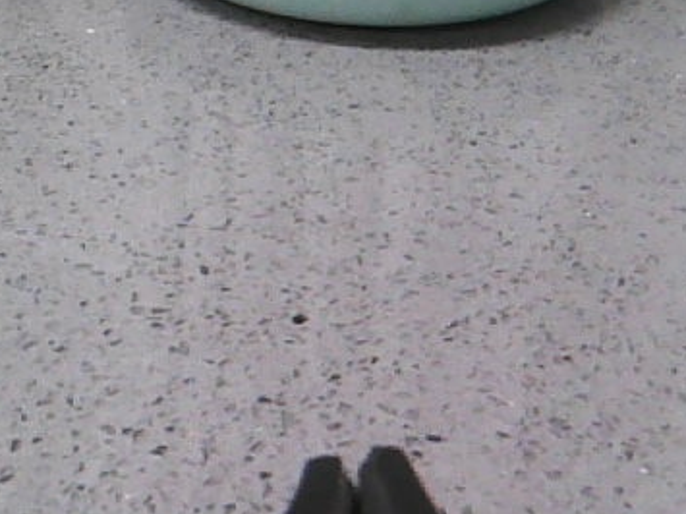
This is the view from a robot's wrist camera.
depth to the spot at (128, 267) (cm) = 21.6
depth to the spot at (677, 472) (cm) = 17.2
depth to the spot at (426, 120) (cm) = 27.3
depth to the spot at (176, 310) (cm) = 20.4
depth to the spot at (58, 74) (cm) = 29.0
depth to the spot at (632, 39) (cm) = 32.0
